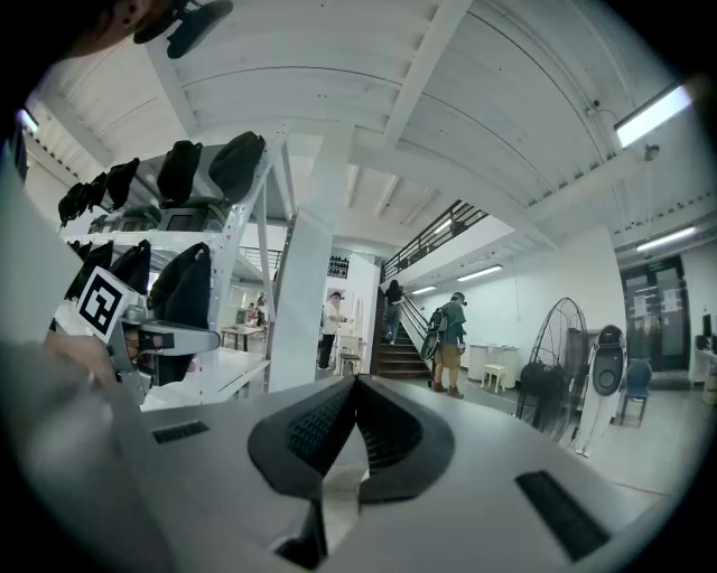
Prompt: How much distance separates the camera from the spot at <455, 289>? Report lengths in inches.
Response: 177.9 inches

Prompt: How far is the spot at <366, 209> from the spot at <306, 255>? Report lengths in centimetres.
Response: 718.2 centimetres

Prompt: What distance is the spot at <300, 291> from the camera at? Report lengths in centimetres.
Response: 80.6 centimetres

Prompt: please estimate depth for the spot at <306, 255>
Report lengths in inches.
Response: 33.1 inches

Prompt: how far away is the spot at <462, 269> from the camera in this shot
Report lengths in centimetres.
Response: 391.4 centimetres

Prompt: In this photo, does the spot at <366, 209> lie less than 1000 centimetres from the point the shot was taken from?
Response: yep

